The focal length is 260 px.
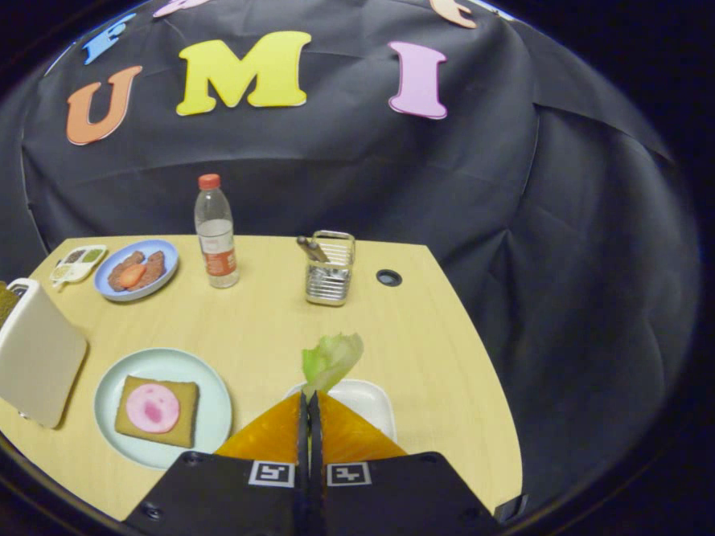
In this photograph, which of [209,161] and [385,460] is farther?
[209,161]

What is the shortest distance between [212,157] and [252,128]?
0.138 m

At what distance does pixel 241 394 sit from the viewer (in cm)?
27.1

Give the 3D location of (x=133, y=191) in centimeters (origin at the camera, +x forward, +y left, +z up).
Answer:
(51.7, 64.6, 28.1)

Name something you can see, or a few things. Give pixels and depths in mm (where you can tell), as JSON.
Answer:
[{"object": "leafy greens", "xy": [330, 358]}, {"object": "toaster", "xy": [31, 362]}, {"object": "water bottle", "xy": [215, 232]}, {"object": "bread", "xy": [159, 411], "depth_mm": 190}, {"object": "white tray", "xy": [374, 398], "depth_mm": 303}]

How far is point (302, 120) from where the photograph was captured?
54.4 centimetres

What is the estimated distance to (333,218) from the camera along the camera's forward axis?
2.430 feet

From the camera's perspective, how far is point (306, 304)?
0.447m

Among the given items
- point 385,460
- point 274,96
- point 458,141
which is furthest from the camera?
point 458,141

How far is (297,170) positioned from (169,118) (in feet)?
1.377

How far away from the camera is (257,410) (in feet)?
0.845

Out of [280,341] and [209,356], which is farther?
[280,341]

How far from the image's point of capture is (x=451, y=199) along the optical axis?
0.737 metres

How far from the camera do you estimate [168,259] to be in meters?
0.451

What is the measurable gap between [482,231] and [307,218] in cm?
56.8

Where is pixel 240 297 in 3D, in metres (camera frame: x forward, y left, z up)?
(0.431, 0.211, -0.061)

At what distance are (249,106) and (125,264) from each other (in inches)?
21.17

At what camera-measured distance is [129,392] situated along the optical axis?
0.192m
